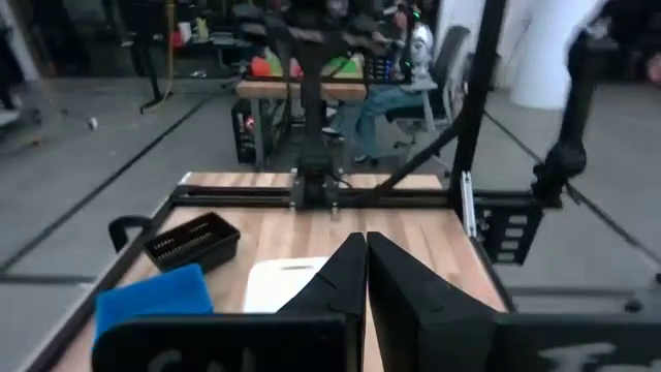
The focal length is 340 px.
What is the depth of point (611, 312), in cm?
163.0
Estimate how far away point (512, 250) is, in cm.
94.1
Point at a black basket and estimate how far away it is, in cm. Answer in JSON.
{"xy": [210, 233], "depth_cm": 72.7}
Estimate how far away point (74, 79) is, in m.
4.36
